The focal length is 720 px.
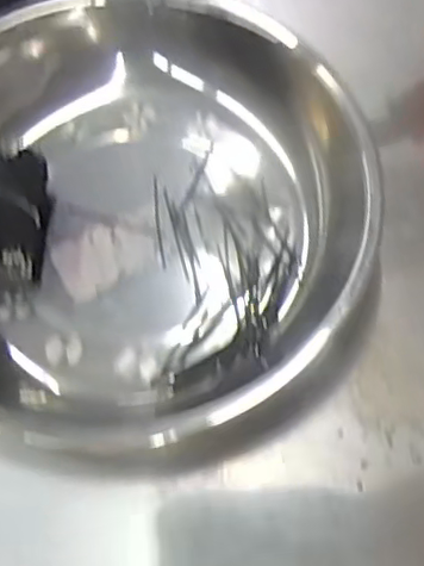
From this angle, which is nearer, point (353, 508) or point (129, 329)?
point (129, 329)

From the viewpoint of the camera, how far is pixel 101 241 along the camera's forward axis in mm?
308

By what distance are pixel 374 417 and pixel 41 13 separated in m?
0.369

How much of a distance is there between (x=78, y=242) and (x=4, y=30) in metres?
0.091

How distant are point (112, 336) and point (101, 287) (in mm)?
21

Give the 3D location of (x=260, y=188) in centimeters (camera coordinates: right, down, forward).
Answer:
(2.2, -4.0, 31.6)

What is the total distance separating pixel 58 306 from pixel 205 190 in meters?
0.079

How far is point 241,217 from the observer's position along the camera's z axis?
0.313 m

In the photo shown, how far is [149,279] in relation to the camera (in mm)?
300

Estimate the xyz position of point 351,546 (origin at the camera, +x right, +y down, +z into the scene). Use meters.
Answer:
(0.107, 0.203, 0.528)

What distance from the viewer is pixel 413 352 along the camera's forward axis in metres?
0.535

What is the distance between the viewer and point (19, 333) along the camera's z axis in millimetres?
299

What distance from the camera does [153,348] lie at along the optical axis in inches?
11.36

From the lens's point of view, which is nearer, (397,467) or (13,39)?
(13,39)

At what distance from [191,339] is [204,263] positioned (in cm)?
3.2

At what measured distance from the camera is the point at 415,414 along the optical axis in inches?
21.22

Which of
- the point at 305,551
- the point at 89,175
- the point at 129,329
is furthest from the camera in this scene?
the point at 305,551

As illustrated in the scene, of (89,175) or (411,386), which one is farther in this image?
(411,386)

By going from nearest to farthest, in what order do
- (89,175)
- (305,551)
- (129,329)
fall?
(129,329)
(89,175)
(305,551)

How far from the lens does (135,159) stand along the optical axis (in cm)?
32.7

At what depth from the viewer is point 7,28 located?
31.5 centimetres

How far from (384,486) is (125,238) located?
33.8 centimetres

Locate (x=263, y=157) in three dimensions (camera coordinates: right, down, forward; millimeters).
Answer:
(23, -54, 321)
